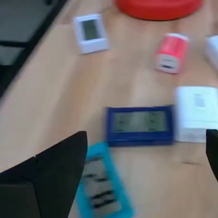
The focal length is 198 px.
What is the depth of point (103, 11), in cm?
31.0
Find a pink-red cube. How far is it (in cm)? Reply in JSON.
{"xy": [171, 53], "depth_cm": 20.7}
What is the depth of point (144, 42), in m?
0.261
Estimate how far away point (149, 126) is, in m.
0.178
